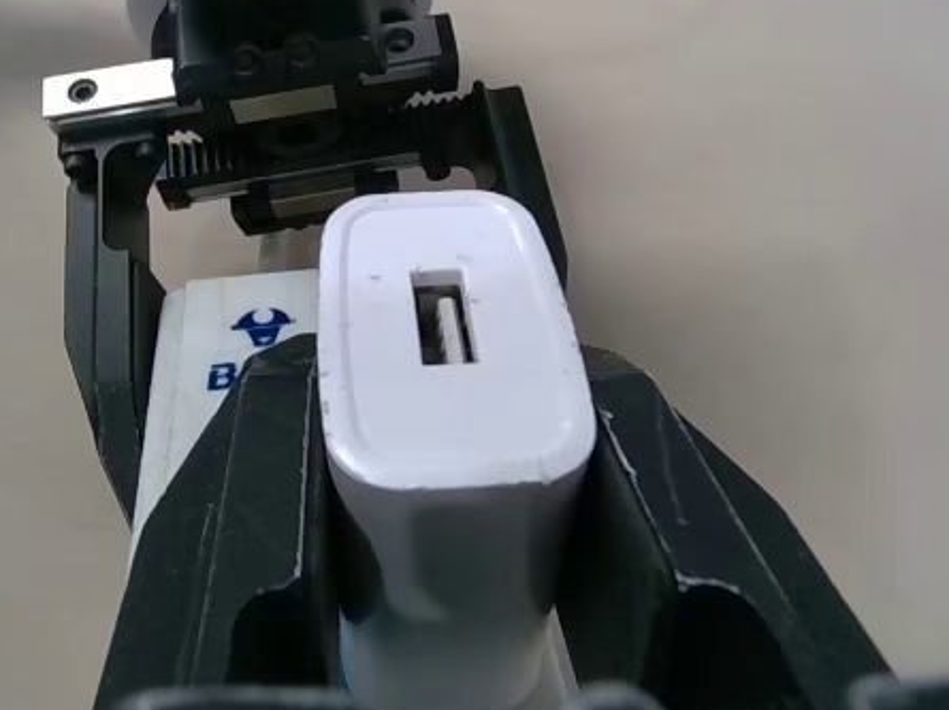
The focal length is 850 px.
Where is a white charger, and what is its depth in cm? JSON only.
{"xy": [453, 391], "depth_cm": 7.1}
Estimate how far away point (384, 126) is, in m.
0.165
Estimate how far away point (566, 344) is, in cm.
7.5
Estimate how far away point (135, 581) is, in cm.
6.1
